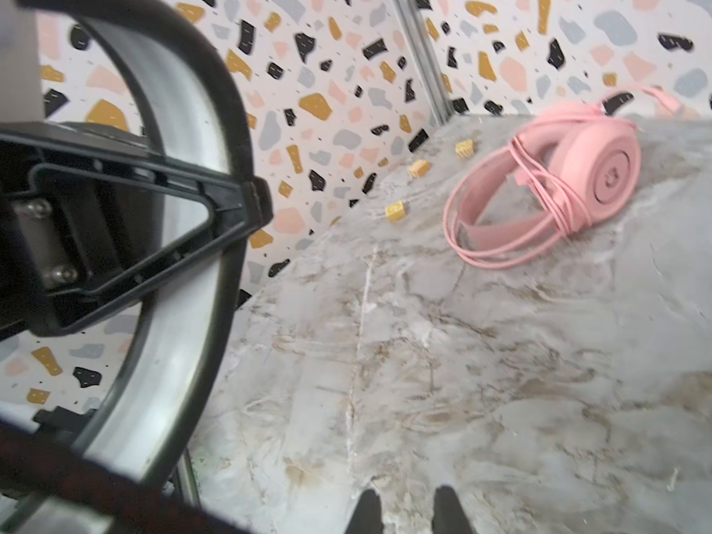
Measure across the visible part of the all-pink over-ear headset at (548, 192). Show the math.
Physical size ≈ 12.5 cm
Edge pixels: (509, 143), (578, 230)
Size in pixels = sqrt((578 - 509)^2 + (230 - 143)^2) = 111 px
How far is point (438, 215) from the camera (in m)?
0.599
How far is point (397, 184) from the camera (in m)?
0.726
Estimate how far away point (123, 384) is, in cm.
15.1
